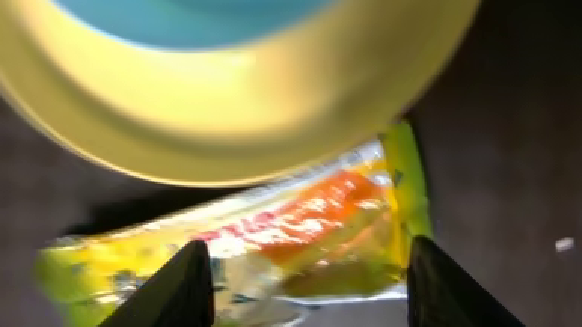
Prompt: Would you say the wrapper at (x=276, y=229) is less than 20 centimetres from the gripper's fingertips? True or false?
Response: true

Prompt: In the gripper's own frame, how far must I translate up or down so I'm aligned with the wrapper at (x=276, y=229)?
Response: down by 3.5 centimetres

